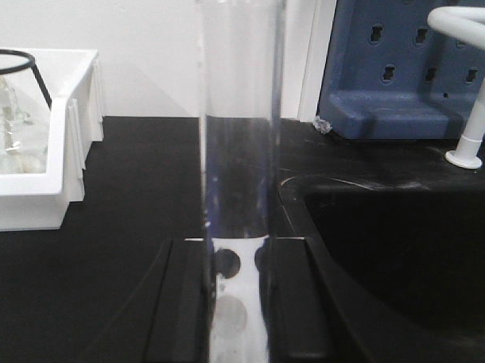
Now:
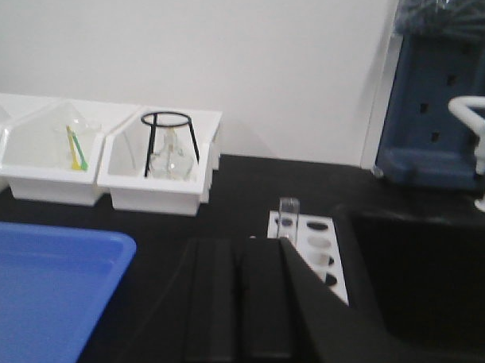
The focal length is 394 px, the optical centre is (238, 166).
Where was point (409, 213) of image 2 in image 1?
[375, 179]
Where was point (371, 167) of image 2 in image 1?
[313, 120]
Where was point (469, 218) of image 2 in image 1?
[446, 177]
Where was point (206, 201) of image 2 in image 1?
[79, 197]
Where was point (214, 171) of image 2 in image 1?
[94, 143]
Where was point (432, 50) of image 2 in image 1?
out of view
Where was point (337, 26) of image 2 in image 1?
out of view
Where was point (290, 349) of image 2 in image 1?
on the gripper
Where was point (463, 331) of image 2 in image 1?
[434, 312]
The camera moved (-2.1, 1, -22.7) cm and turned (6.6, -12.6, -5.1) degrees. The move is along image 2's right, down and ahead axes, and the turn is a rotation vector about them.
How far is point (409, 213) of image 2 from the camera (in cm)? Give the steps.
Same point in image 1: (375, 179)
Lens distortion: small
Corrected for the turn = (375, 179) rotated by (-6.6, 12.6, 5.1) degrees = (481, 247)
Parallax in x = 481 - 409 = 72 px
Pixels from centre = 481 - 238 = 243 px
Depth = (focal length · move right - pixels from centre · move ahead) / parallax = (394 · (-2.1) - 243 · (-22.7)) / 72 = (-827.4 - (-5516.1)) / 72 = 4688.7 / 72 = 65.1 cm
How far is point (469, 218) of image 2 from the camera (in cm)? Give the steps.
Same point in image 1: (446, 177)
Lens distortion: small
Corrected for the turn = (446, 177) rotated by (-6.6, 12.6, 5.1) degrees = (573, 255)
Parallax in x = 573 - 469 = 104 px
Pixels from centre = 573 - 238 = 335 px
Depth = (focal length · move right - pixels from centre · move ahead) / parallax = (394 · (-2.1) - 335 · (-22.7)) / 104 = (-827.4 - (-7604.5)) / 104 = 6777.1 / 104 = 65.2 cm
